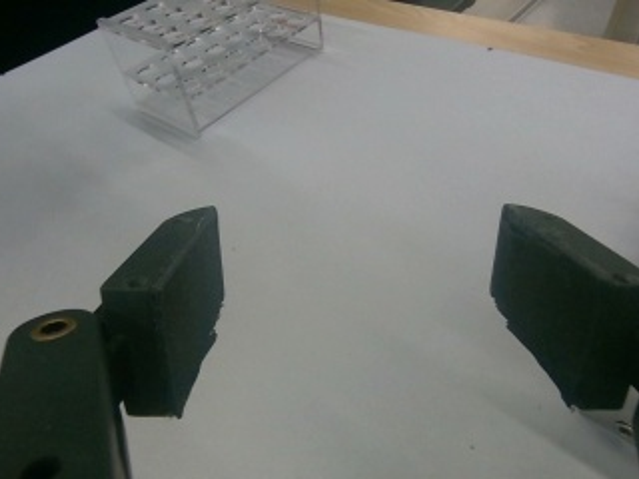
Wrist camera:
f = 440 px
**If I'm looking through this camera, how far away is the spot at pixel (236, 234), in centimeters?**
roughly 26.0 centimeters

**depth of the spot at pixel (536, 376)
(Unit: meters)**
roughly 0.185 meters

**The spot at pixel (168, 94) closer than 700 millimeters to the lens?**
yes

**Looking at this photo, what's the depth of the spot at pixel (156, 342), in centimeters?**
roughly 7.0 centimeters

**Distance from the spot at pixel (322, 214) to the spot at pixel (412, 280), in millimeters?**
roughly 70 millimeters

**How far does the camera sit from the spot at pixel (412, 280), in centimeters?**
roughly 22.4 centimeters

